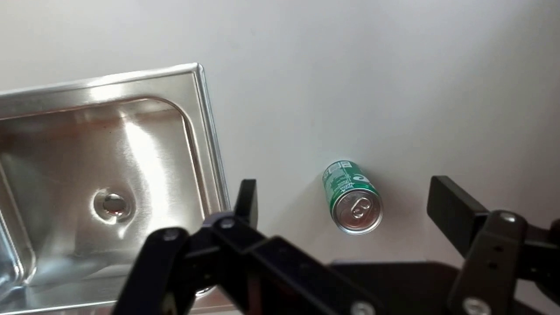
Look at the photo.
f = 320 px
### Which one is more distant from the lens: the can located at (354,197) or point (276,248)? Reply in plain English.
The can located at (354,197), I'd say.

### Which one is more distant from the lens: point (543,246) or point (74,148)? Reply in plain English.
Point (74,148), I'd say.

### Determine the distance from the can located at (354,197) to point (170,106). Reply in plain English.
It comes to 0.253m.

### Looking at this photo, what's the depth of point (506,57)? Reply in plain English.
Approximately 0.388m.

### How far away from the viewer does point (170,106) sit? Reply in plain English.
Estimated at 0.410m.

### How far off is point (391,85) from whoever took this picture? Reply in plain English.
About 0.399m from the camera.

